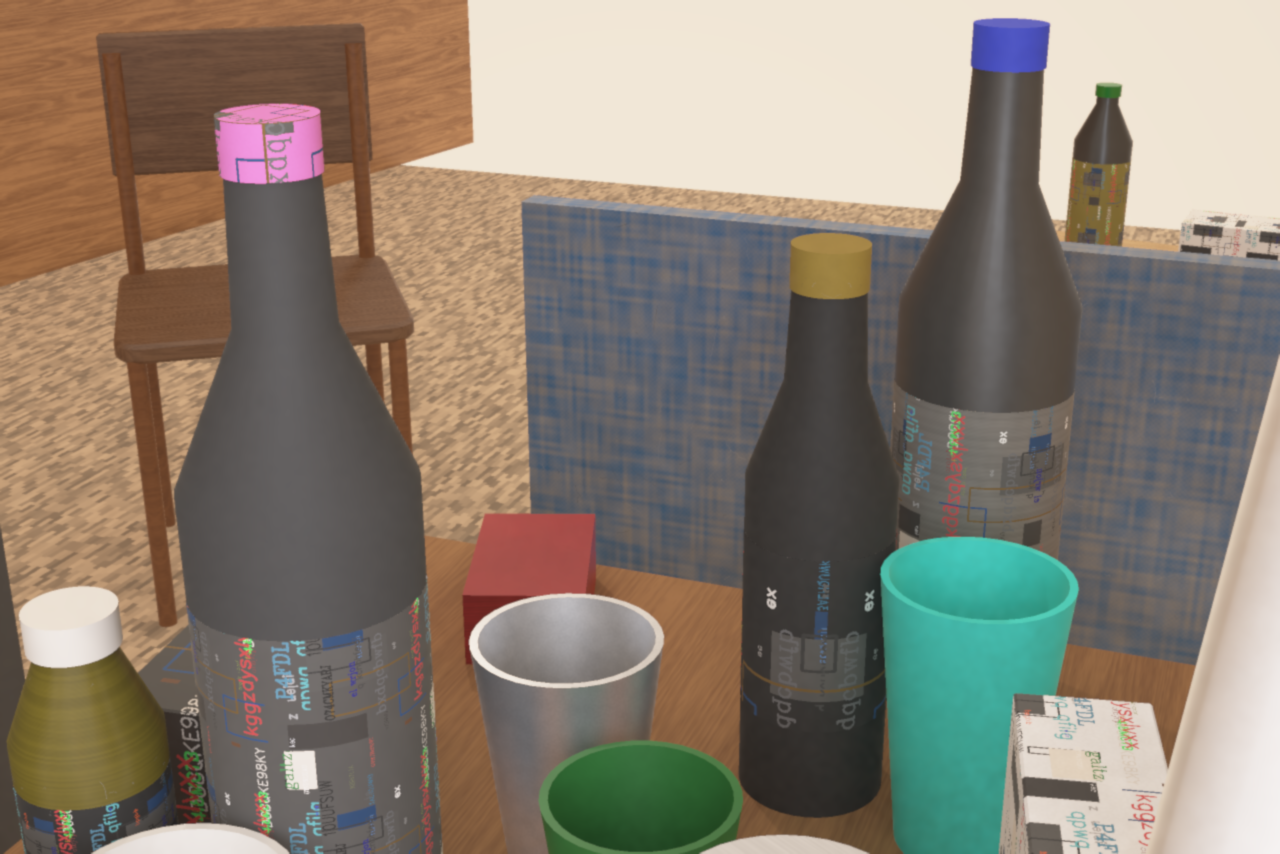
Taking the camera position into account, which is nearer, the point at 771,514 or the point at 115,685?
the point at 115,685

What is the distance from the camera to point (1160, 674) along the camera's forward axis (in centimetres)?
76.4

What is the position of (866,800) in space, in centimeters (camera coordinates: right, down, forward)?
(9.3, 15.3, 66.6)

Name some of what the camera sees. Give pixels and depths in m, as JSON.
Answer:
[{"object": "cup", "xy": [964, 679], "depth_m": 0.583}]

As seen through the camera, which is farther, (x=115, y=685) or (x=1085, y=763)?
(x=115, y=685)

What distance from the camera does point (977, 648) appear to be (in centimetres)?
57.6

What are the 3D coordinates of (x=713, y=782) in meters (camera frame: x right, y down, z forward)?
(0.025, 0.122, 0.557)

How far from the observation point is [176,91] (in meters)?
2.622

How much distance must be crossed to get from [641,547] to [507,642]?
1.526 ft

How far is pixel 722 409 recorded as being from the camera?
1038 millimetres

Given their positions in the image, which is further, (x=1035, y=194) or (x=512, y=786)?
(x=1035, y=194)

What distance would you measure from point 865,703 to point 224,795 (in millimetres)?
256

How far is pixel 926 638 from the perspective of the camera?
584 mm

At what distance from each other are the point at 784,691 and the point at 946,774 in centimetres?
7.2

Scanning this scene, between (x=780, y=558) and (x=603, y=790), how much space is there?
0.115 meters

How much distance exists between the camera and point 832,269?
0.590 metres

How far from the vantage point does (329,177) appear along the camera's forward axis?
5324 mm

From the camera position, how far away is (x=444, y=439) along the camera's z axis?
324.7 cm
